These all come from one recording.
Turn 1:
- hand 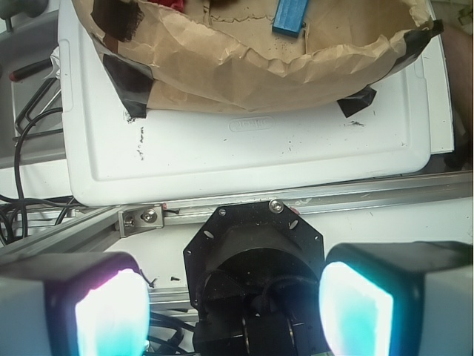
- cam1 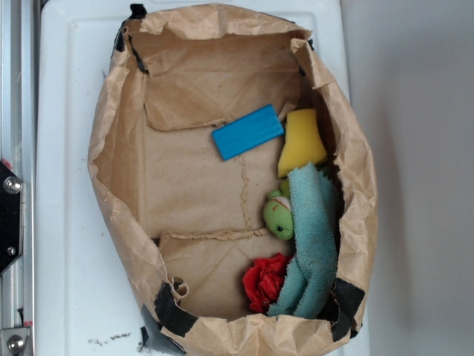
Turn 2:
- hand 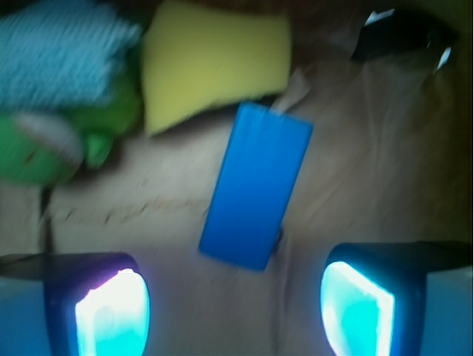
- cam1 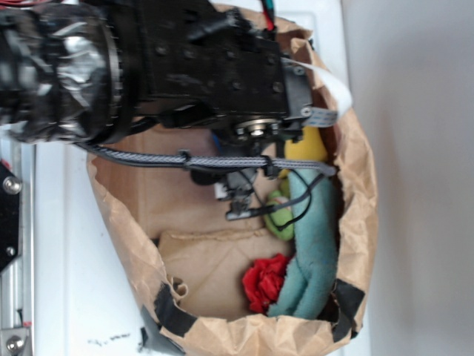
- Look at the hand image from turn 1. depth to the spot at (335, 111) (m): 0.26
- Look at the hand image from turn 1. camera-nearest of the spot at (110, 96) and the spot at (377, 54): spot at (377, 54)
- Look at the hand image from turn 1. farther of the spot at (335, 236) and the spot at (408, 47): spot at (335, 236)
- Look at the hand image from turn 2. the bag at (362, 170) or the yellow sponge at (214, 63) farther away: bag
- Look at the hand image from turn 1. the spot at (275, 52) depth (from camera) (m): 0.25
